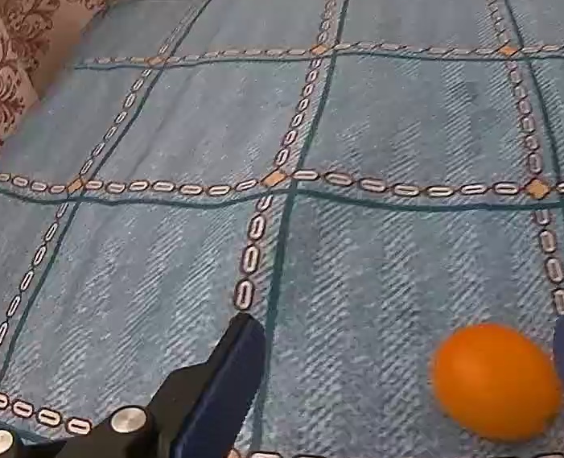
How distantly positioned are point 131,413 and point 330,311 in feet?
0.384

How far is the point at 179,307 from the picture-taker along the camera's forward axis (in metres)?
0.206

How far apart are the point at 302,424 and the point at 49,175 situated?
0.721 ft

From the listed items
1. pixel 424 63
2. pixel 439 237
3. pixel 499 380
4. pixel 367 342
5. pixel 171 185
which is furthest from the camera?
pixel 424 63

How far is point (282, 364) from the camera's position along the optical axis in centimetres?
18.0

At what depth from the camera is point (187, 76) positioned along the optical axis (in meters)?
0.329

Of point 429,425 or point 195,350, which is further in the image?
point 195,350

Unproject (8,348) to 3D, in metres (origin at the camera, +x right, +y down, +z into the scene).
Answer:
(-0.135, 0.058, 0.208)

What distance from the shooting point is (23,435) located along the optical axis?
0.582ft

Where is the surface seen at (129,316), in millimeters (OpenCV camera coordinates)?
(-68, 38, 208)

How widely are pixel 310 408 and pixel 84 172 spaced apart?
0.643 ft

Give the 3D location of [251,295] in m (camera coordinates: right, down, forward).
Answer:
(-0.013, 0.027, 0.202)

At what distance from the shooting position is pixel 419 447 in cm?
15.0

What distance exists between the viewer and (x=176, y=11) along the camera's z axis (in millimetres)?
409

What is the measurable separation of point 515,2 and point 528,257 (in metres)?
0.251

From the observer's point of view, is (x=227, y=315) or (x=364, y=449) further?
(x=227, y=315)

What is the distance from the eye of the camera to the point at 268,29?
35.2 cm

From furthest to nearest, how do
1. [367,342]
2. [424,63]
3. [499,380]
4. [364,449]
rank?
1. [424,63]
2. [367,342]
3. [364,449]
4. [499,380]

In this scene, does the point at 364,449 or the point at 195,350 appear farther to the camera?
the point at 195,350

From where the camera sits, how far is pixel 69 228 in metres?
0.252

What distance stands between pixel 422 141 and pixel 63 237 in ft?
0.651

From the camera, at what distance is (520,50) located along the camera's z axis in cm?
28.5

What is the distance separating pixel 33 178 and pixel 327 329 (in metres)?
0.215
